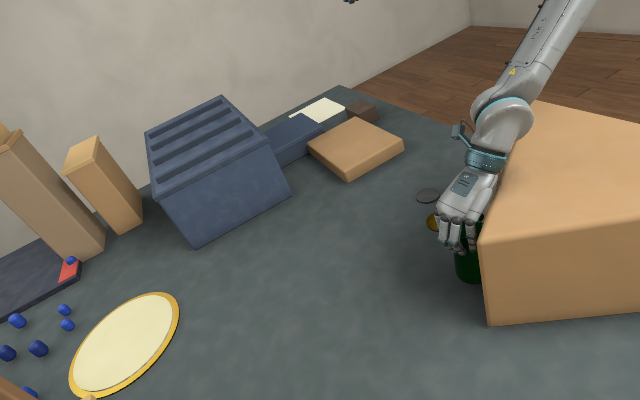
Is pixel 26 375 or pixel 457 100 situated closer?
pixel 26 375

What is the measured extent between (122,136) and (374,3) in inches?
101.80

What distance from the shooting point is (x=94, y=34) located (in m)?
2.802

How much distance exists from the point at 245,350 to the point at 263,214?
47.3 centimetres

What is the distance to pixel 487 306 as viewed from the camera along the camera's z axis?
2.052 feet

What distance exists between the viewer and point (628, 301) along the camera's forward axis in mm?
584

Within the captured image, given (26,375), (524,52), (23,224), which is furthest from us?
(23,224)

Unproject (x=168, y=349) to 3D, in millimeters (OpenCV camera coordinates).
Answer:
(-351, 347, 876)

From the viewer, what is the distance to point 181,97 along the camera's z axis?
127.22 inches

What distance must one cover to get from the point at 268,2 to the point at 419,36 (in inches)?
64.90

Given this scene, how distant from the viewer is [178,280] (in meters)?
1.068

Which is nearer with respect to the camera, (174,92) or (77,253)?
(77,253)

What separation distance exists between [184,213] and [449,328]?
76.4 centimetres

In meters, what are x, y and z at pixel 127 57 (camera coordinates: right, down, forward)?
(-1.502, -1.112, 2.948)

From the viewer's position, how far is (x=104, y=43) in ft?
9.351

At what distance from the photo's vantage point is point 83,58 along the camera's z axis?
283.5cm

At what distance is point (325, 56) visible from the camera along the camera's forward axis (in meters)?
3.610

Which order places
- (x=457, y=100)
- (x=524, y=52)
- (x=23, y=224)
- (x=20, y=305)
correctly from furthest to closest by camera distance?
(x=23, y=224) → (x=457, y=100) → (x=20, y=305) → (x=524, y=52)

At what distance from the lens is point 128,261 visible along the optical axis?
48.64 inches

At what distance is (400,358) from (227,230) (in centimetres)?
67.7

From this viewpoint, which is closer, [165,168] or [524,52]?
[524,52]

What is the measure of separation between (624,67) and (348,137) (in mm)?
2382

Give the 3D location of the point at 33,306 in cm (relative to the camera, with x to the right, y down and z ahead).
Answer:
(-92.0, 34.2, 121.4)
